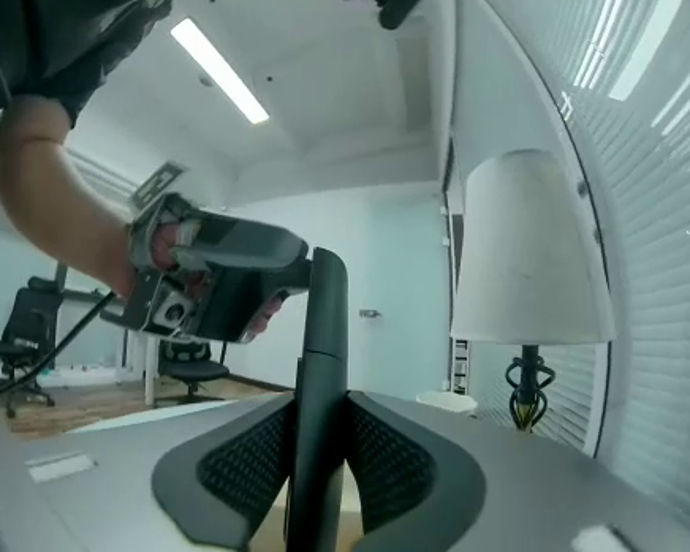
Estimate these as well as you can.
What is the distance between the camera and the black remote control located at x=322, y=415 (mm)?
It's about 93mm away.
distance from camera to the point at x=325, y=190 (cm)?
285.2cm.
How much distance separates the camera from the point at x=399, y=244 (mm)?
2487mm from the camera.
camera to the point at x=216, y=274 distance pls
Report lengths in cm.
Maybe 19.4cm.
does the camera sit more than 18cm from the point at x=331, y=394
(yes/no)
No
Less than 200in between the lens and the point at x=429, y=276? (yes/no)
Yes
